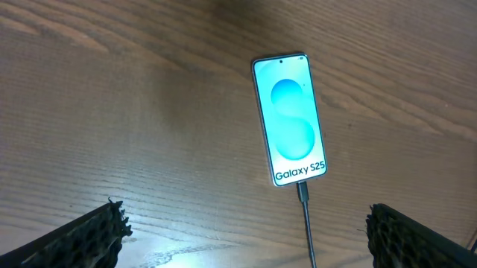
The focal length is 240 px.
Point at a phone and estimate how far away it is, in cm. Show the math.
Pixel: (282, 71)
Edges: (278, 56), (300, 181)
Span in pixels = sqrt((300 - 278)^2 + (181 - 56)^2) = 127 px
Physical span ≈ 14.6 cm
Distance from the camera = focal length * physical span / span in pixels = 240 * 14.6 / 127 = 27.6 cm
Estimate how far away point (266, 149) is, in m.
0.28
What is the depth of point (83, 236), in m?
0.07
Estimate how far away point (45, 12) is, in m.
0.22
